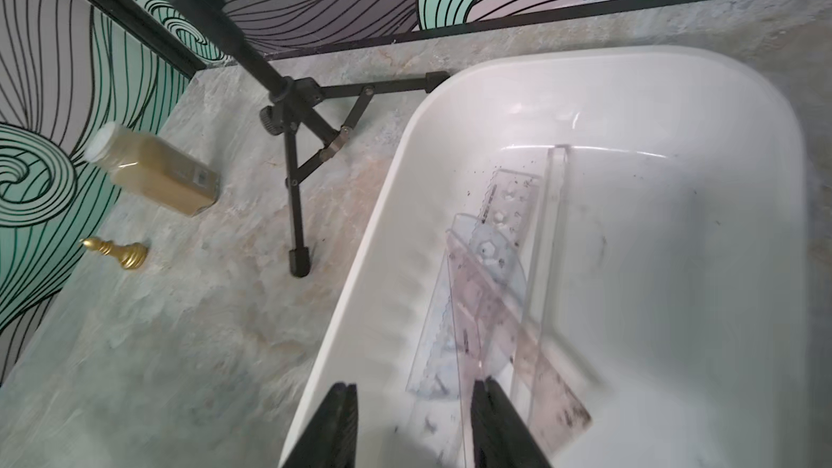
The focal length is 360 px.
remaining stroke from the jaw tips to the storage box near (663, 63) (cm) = 11.5
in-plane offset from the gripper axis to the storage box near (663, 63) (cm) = 11.9 to the right; 6.5 up
